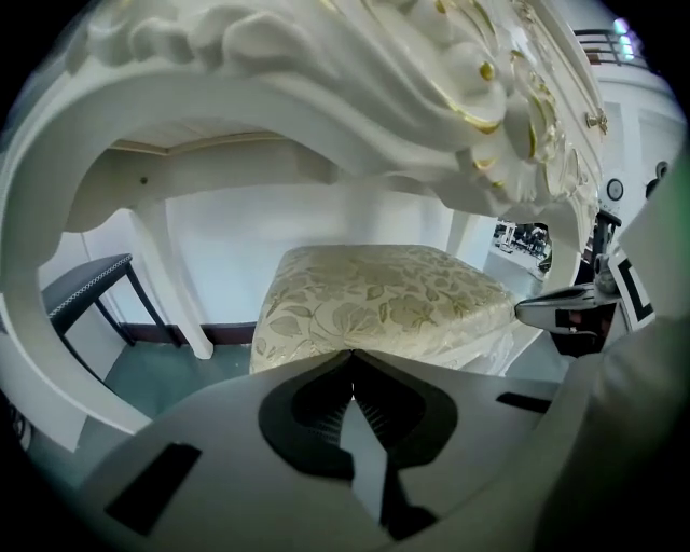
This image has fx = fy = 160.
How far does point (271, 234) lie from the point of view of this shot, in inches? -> ~16.1 in.
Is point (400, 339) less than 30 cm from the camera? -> Yep.
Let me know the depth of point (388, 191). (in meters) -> ~0.461 m.
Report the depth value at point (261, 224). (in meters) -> ~0.388 m.
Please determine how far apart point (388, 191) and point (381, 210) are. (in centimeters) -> ~6.5 cm.
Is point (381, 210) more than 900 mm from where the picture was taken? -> Nope.
